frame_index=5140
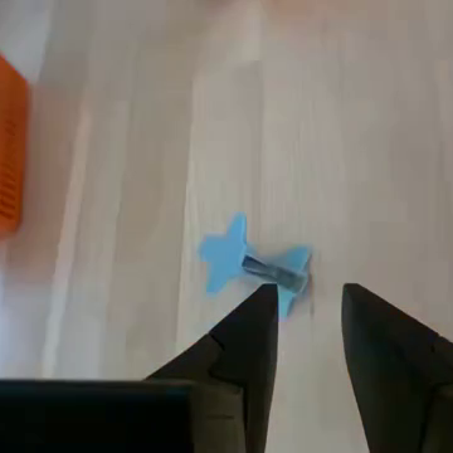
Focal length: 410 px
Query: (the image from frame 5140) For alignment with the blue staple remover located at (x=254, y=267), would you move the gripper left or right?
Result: Left
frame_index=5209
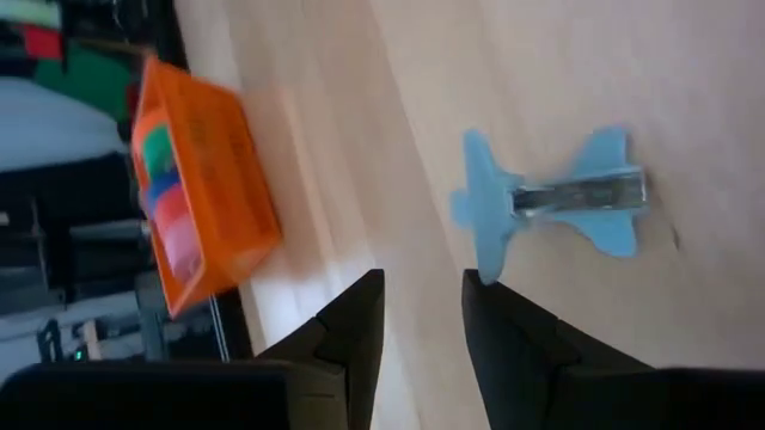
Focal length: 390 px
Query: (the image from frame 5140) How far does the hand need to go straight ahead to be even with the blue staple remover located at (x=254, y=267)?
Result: 9 centimeters
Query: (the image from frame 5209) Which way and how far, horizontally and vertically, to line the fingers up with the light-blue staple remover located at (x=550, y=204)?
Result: Right 4 centimeters, up 2 centimeters
